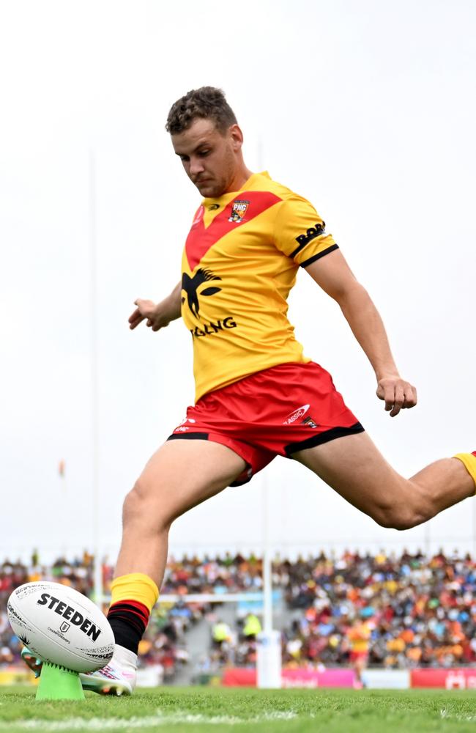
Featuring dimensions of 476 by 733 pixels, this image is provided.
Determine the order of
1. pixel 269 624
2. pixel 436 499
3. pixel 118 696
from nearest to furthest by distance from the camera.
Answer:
1. pixel 118 696
2. pixel 436 499
3. pixel 269 624

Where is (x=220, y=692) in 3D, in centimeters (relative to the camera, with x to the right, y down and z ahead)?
(-8, 139, 887)

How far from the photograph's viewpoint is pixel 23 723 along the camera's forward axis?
4.12m

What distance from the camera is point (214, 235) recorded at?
22.3ft

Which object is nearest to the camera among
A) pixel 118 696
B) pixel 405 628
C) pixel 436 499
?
pixel 118 696

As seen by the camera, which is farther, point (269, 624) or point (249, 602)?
point (249, 602)

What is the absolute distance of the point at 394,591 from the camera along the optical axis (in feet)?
127

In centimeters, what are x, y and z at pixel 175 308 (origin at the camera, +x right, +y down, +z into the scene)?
(-24, -22, 779)

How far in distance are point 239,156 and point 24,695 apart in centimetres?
191

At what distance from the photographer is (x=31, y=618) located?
16.9 feet

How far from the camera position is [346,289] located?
21.4ft

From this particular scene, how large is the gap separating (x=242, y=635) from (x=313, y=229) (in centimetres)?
3083

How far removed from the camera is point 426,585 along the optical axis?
3856 centimetres

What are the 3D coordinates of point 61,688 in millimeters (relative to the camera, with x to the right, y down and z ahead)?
(-453, 824, 5305)

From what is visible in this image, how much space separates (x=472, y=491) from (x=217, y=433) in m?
1.21

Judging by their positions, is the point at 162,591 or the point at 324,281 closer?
the point at 324,281

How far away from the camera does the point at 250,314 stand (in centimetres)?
661

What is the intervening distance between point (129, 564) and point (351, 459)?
2.72 feet

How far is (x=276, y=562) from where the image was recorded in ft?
136

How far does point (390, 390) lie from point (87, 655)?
4.70 ft

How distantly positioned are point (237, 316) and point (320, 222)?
40 cm

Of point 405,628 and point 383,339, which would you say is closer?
point 383,339

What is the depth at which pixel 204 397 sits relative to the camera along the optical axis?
6.62 metres
